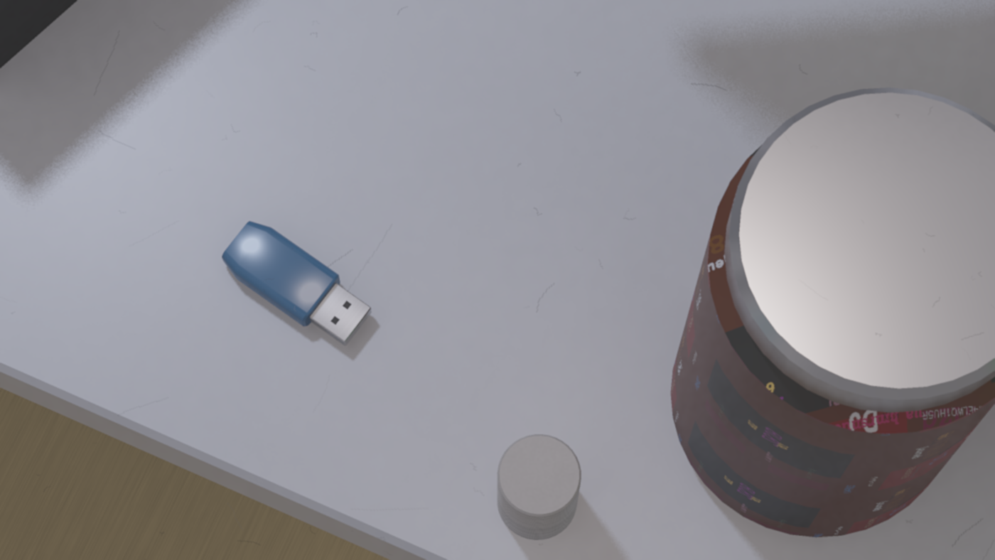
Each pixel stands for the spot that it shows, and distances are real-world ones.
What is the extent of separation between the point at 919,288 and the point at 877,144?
33 millimetres

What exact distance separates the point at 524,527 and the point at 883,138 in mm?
161

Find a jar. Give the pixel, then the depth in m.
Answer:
(843, 313), 0.518 m

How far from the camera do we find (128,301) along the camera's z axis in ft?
2.191

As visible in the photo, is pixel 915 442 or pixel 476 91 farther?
pixel 476 91

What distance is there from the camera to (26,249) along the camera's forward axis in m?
0.672

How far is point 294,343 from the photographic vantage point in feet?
2.180

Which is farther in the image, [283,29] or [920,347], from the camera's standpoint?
[283,29]

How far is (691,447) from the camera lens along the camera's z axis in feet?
2.089

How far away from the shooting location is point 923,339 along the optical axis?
1.694 ft

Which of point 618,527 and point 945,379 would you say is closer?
point 945,379

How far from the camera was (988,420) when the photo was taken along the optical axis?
2.161 ft

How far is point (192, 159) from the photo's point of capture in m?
0.680

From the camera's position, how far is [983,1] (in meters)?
0.694

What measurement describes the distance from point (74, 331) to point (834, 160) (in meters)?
0.235

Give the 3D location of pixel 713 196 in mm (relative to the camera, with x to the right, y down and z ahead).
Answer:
(59, -23, 677)

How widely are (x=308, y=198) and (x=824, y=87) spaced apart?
0.481 ft

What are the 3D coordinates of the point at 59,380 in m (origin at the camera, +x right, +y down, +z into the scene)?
(-0.118, 0.027, 0.661)
